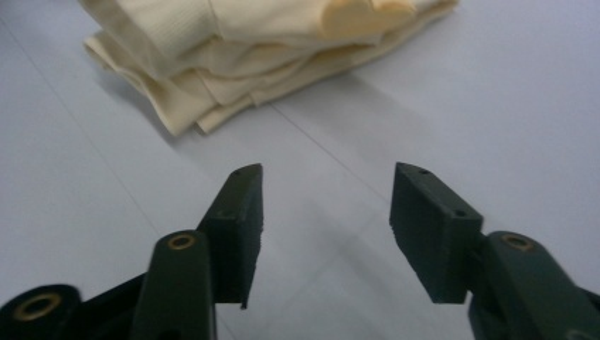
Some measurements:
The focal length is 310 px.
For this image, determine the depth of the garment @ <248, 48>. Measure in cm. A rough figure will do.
16 centimeters

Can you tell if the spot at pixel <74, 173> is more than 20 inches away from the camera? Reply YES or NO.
NO

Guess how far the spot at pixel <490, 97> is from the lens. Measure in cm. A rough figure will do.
18 centimeters

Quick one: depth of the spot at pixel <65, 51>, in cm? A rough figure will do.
22 centimeters

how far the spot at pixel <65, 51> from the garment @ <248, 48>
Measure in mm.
155 millimeters

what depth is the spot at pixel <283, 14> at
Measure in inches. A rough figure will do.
6 inches

